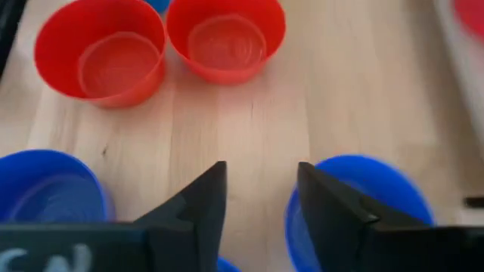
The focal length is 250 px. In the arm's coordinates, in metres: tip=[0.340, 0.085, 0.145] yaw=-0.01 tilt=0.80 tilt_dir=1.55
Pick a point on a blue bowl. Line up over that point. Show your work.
Blue bowl: pixel (368, 174)
Where the gripper would land: (249, 215)
Error right in the image ≈ 0.107 m
Error up in the image ≈ 0.032 m
Image right, in the arm's axes = (cos(yaw), sin(yaw)) = (cos(-0.01), sin(-0.01)) = (1.000, -0.010)
Image up, in the arm's axes = (-sin(yaw), cos(yaw)) = (0.010, 1.000)
Move = error right * image right + error up * image up = 0.107 * (1.000, -0.010) + 0.032 * (0.010, 1.000) = (0.107, 0.031) m
Goal = tip + move = (0.340, 0.085) + (0.107, 0.031) = (0.447, 0.116) m
Distance to move = sqrt(0.107^2 + 0.031^2) = 0.111 m
Lined up to begin with (within 0.02 m)? 0.111 >= 0.02, so no
